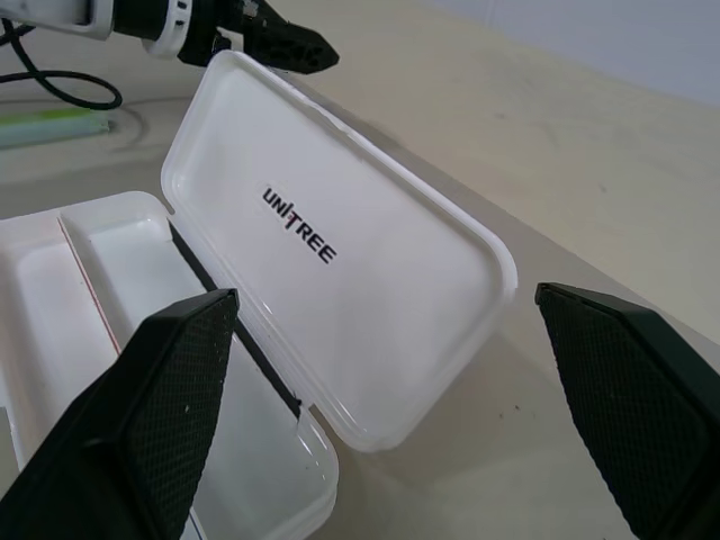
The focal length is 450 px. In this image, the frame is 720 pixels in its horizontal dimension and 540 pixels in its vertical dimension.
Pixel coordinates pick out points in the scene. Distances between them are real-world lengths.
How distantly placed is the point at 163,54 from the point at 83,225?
103mm

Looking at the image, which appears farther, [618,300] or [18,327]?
[18,327]

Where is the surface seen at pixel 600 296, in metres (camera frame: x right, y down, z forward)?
(0.048, 0.005, 0.086)

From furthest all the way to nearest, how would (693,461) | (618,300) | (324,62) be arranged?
(324,62), (618,300), (693,461)

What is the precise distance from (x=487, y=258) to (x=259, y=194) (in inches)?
3.42

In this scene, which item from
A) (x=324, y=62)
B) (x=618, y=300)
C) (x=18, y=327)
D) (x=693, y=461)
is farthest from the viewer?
(x=324, y=62)

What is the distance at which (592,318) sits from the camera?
8.0 cm

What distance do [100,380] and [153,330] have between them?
0.010 meters

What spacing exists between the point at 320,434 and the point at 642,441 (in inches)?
3.01

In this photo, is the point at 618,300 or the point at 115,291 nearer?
the point at 618,300

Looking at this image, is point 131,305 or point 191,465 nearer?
point 191,465

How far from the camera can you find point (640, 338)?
0.222 ft

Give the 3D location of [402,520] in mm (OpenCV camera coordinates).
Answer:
(12, 64, 114)

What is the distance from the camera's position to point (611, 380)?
2.87 inches

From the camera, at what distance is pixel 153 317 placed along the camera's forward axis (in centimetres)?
7.5

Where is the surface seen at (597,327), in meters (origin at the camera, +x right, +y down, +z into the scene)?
(0.043, 0.010, 0.078)

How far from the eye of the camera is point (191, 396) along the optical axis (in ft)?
0.236

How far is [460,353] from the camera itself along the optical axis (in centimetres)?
9.8

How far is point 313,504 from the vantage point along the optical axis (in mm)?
106

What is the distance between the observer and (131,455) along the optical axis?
56 millimetres

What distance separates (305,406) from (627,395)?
0.257 feet

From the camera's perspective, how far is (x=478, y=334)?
0.094 meters
